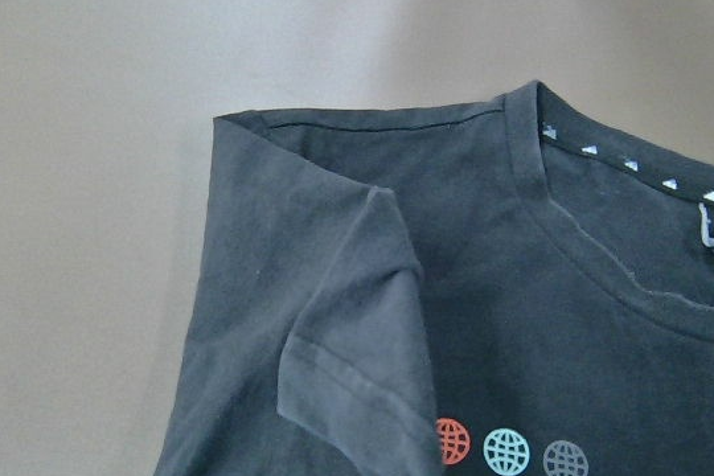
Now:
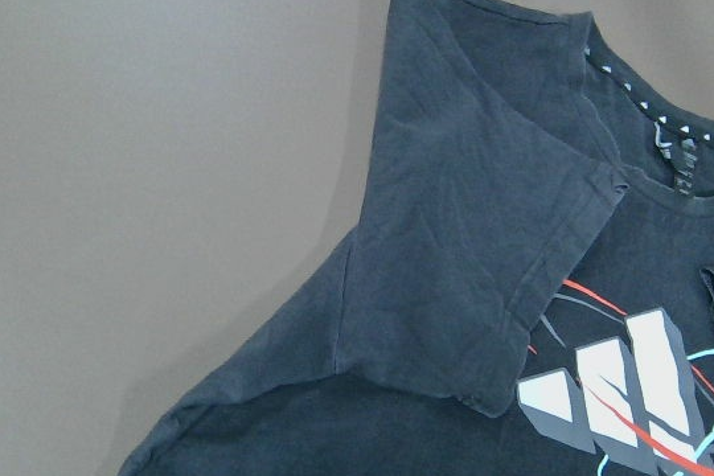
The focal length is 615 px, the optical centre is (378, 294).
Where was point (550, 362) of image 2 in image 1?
out of view
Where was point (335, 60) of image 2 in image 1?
out of view
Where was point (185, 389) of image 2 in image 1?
out of view
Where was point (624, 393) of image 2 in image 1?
out of view
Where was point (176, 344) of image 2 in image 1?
out of view
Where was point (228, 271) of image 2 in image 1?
out of view
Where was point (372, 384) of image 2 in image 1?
out of view
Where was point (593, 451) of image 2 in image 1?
out of view
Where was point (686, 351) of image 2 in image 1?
out of view
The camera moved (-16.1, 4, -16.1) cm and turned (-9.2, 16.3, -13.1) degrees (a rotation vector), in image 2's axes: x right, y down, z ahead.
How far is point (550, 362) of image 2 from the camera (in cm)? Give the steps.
In image 1: out of view, so can't triangulate
Depth ≈ 27.9 cm
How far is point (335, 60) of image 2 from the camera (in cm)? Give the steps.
In image 1: out of view, so can't triangulate
Depth ≈ 28.8 cm
